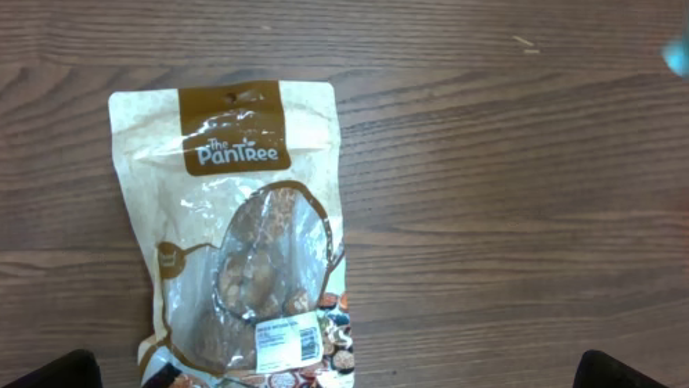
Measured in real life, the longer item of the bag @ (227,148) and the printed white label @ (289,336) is the bag.
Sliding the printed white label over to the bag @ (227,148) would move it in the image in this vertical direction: up.
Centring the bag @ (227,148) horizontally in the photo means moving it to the right.
